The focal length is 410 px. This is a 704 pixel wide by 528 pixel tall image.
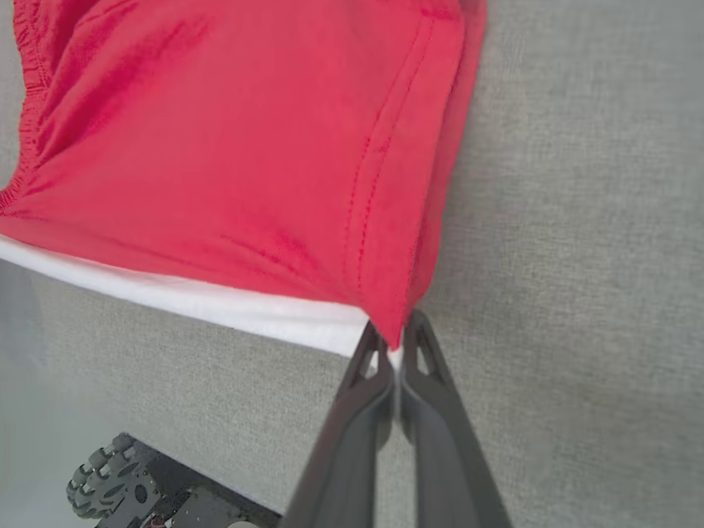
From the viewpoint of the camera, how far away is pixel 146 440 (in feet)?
0.779

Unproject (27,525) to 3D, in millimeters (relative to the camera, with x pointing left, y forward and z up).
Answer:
(832, 1107, -673)

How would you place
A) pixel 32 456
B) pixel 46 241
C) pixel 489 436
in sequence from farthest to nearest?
1. pixel 32 456
2. pixel 46 241
3. pixel 489 436

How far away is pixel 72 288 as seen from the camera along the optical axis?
27.1 centimetres

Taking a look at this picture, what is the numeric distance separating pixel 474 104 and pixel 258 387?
153mm

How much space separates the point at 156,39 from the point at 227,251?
128 mm

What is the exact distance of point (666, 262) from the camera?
4.81 inches

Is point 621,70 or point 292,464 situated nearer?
point 621,70

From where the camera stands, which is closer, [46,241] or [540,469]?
[540,469]

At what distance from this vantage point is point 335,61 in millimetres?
160

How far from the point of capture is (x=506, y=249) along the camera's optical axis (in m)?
0.145

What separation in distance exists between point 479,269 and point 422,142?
0.051m

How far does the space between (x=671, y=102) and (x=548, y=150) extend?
0.041 metres

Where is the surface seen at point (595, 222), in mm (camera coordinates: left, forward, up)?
(-82, 132, 14)

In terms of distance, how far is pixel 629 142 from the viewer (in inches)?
5.03

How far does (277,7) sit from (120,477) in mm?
552

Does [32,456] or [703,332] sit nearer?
[703,332]

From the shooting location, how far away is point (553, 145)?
0.138 m

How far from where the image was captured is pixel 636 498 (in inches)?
4.96

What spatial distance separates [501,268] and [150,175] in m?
0.176

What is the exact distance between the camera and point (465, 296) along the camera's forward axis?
0.498 feet

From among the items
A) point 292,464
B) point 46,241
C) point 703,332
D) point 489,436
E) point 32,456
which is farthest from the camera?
point 32,456

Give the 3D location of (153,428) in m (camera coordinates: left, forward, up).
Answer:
(0.107, 0.234, -0.089)
